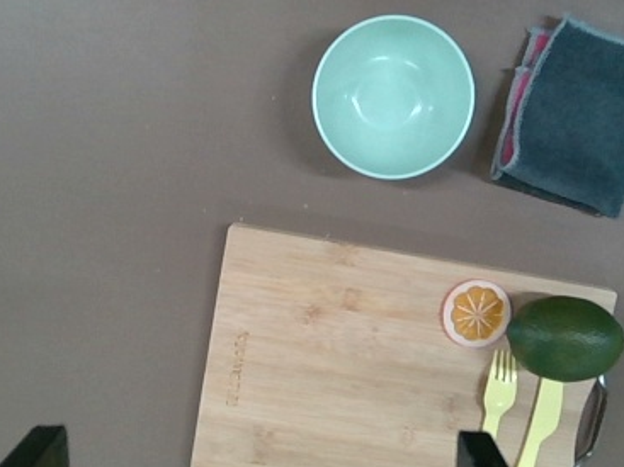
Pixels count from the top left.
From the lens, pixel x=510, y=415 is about 0.57 metres away.
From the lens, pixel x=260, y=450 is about 0.58 metres away.
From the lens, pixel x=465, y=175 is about 0.55 metres away.
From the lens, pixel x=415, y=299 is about 0.55 metres away.
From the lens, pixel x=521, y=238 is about 0.56 metres away.
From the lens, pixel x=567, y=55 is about 0.51 metres away.
